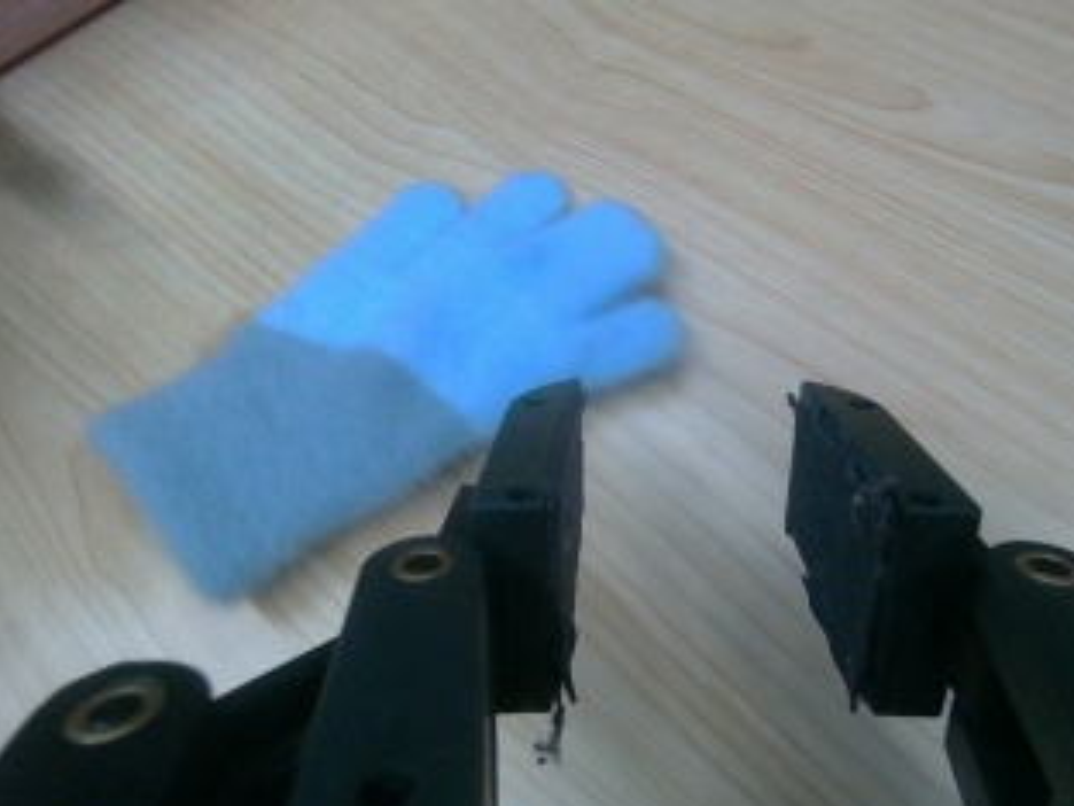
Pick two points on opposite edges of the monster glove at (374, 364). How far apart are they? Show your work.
Physical size ~ 12.7 cm
Edges: (134, 495), (643, 219)
Apparent size = sqrt((643 - 134)**2 + (495 - 219)**2) = 579 px
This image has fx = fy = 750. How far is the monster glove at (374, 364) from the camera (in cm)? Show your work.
Distance = focal length * physical size / apparent size = 750 * 12.7 / 579 = 16.5 cm
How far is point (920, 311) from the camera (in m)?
0.182
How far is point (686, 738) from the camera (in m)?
0.142
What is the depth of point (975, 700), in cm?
6.4
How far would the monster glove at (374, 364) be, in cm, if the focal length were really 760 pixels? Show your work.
Distance = focal length * physical size / apparent size = 760 * 12.7 / 579 = 16.7 cm
